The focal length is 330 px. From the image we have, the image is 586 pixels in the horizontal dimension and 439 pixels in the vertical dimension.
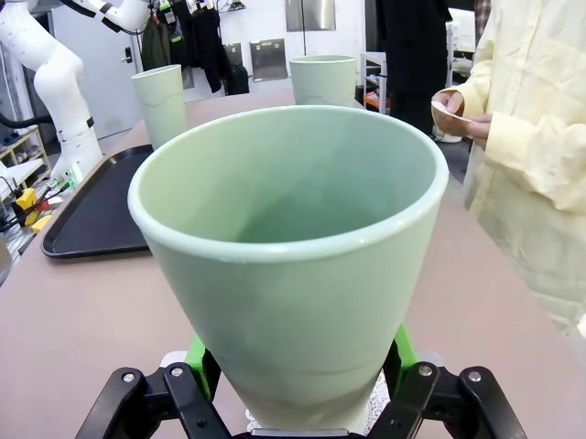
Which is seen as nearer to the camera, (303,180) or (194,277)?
(194,277)

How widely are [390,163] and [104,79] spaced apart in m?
4.56

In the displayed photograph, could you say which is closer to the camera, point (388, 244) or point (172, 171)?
point (388, 244)

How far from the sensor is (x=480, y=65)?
0.59 meters

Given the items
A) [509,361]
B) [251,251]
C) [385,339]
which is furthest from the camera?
[509,361]

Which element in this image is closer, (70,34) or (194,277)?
(194,277)

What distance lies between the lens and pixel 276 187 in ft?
0.41

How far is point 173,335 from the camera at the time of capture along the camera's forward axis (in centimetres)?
24.9

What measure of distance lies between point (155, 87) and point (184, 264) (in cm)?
49.6

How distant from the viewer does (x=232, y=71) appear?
11.795ft

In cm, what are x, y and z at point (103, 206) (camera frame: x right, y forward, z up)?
(-28.5, 43.5, 3.6)

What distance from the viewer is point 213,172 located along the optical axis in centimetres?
11.0

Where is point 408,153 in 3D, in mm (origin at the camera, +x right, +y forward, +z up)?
(34, 94, 23)

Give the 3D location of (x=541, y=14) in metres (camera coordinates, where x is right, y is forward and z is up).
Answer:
(0.375, 0.318, 0.329)

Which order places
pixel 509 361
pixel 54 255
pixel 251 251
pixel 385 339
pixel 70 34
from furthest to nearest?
pixel 70 34, pixel 54 255, pixel 509 361, pixel 385 339, pixel 251 251

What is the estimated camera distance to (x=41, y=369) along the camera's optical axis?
0.698 feet

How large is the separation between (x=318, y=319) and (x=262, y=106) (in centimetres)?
79.1

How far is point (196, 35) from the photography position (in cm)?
321.4

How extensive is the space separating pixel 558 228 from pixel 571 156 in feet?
0.44

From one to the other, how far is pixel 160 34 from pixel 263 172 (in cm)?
402.6

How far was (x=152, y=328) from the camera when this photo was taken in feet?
0.83

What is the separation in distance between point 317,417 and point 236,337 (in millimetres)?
59

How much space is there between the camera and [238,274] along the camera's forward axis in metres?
0.06
